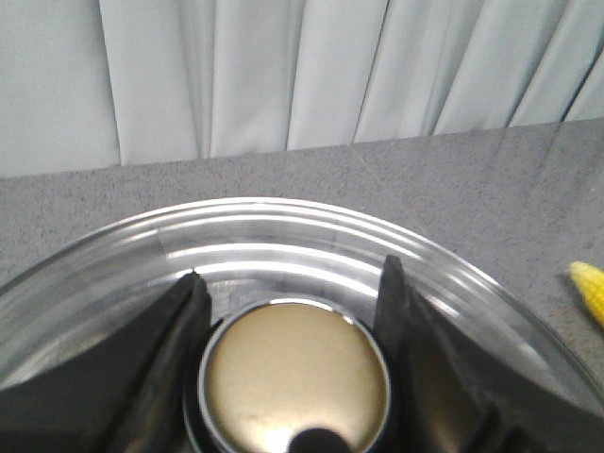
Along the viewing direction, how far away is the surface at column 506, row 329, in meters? 0.159
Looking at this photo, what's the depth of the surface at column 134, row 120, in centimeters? 46.0
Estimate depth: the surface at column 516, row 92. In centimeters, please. 66.2
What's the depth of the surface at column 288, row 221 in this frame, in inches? 7.6
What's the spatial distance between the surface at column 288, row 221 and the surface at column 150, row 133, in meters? 0.332
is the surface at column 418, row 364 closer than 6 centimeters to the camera no
